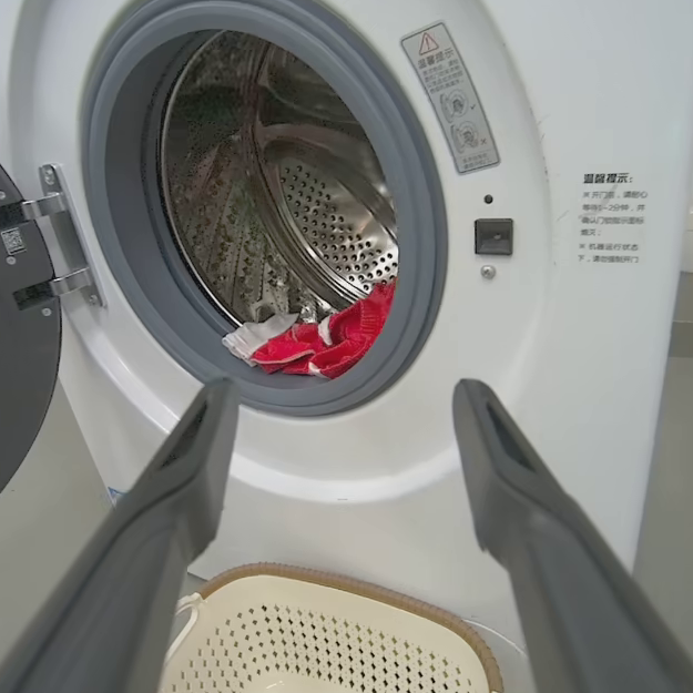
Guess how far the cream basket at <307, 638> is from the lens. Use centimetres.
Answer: roughly 53.5 centimetres
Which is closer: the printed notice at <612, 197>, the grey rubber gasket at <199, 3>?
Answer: the printed notice
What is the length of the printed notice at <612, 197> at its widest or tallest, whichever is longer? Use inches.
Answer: roughly 1.9 inches
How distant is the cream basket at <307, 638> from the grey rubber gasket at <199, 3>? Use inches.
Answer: roughly 22.2 inches
